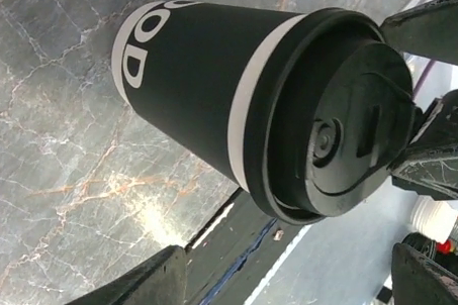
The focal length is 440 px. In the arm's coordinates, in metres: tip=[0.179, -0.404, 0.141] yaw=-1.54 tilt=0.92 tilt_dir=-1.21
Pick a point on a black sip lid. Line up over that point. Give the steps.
Black sip lid: at (332, 126)
Where the gripper would land: (78, 135)
Offset right in the picture ≈ 0.036 m
Offset up in the picture ≈ 0.030 m
Picture right, in the arm's axes = (cos(yaw), sin(yaw)) = (cos(-1.54), sin(-1.54)) = (0.031, -1.000)
Picture up, in the arm's axes = (-sin(yaw), cos(yaw)) = (1.000, 0.031)
Move = offset right · picture right + offset up · picture up = 0.036 · (0.031, -1.000) + 0.030 · (1.000, 0.031) = (0.031, -0.035) m
Goal = tip + move = (0.179, -0.404) + (0.031, -0.035) = (0.210, -0.439) m
Length of the move = √(0.031² + (-0.035)²) = 0.047 m
Lined up to begin with (within 0.02 m)? 0.047 ≥ 0.02, so no
